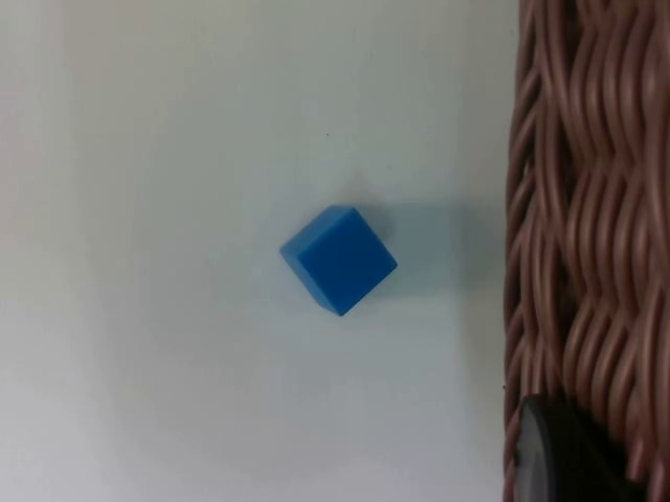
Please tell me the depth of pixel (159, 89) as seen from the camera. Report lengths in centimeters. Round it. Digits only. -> 24
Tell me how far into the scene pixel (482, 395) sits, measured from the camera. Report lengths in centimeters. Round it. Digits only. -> 29
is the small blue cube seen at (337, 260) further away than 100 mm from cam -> yes
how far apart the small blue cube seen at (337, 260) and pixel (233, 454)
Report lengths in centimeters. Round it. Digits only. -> 9
